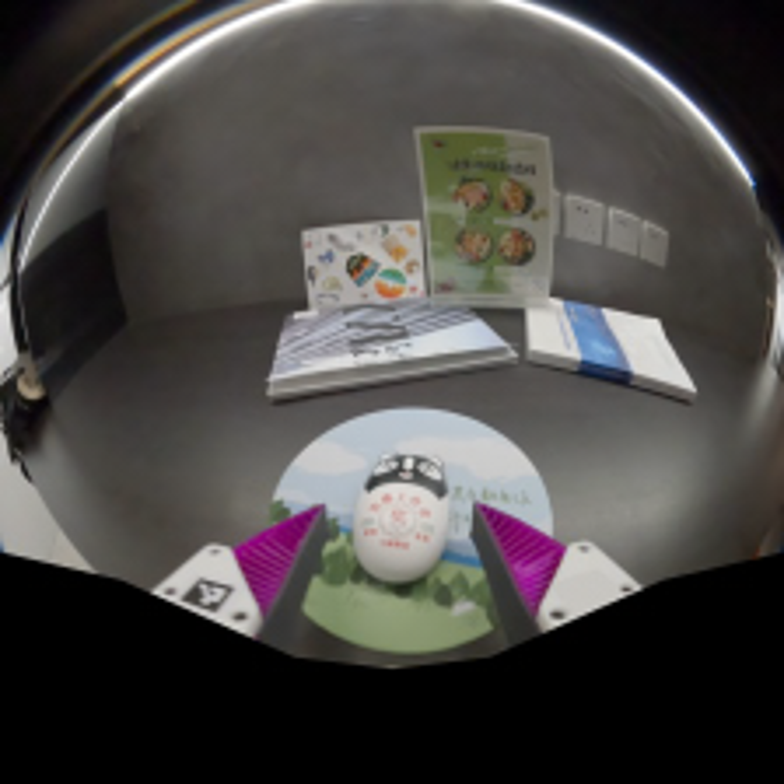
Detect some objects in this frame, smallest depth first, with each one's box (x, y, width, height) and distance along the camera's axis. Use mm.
round landscape mouse pad: [270, 410, 283, 244], 152 mm
white egg-shaped toy: [354, 455, 94, 129], 175 mm
blue and white book: [525, 298, 171, 104], 365 mm
green food menu sign: [416, 126, 137, 182], 380 mm
stack of magazines: [270, 301, 248, 98], 397 mm
white wall socket: [606, 206, 34, 50], 406 mm
white wall socket: [564, 196, 42, 49], 420 mm
white patterned card: [301, 220, 126, 88], 502 mm

